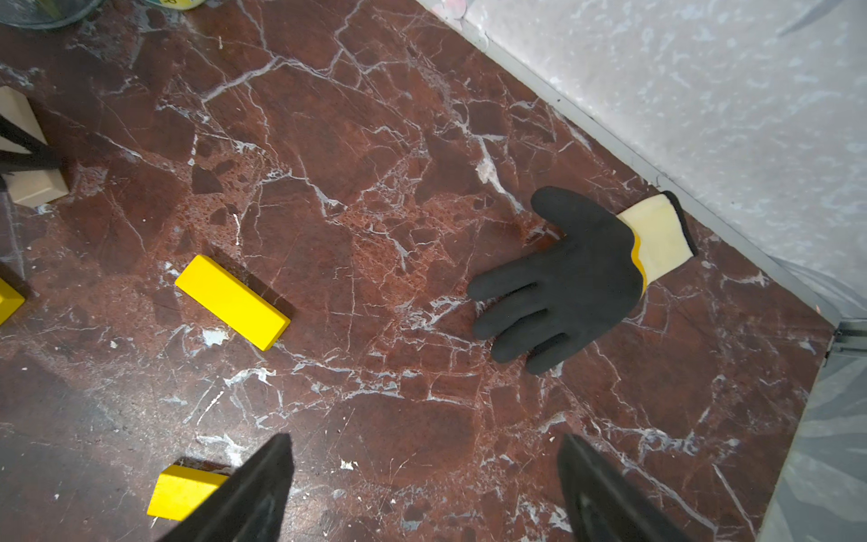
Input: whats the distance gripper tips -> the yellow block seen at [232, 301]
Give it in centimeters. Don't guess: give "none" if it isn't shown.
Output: 23.1 cm
